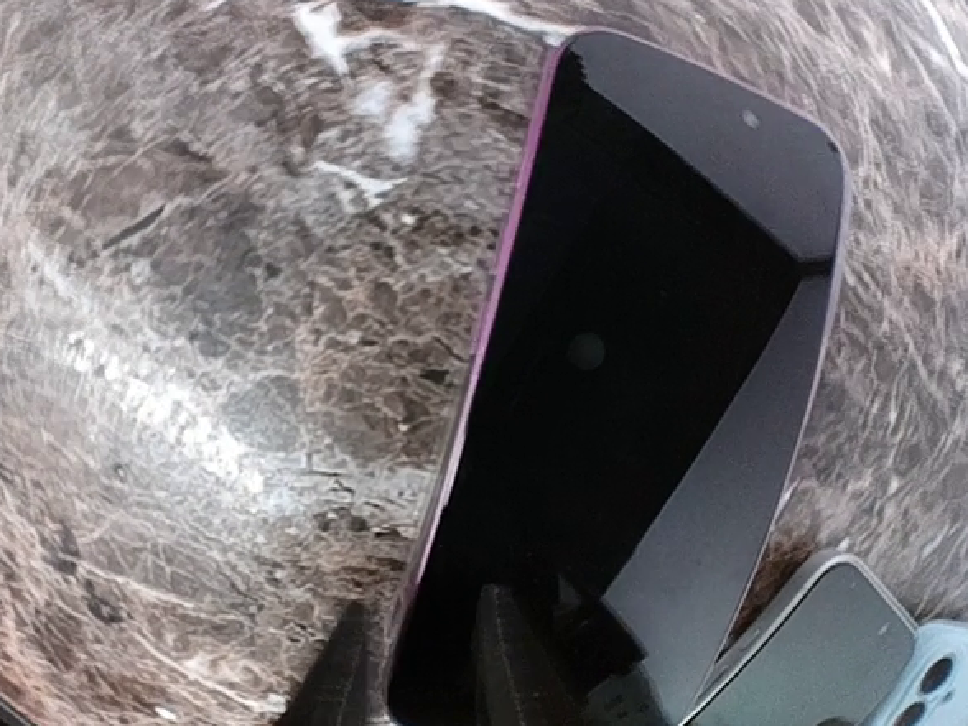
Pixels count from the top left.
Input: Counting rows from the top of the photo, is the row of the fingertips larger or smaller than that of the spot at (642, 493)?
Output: larger
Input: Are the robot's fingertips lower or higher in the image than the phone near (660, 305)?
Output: lower
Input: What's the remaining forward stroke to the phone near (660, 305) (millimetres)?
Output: 28 millimeters
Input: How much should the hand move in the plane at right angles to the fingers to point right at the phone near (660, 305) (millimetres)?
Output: 42 millimeters right, 50 millimeters up
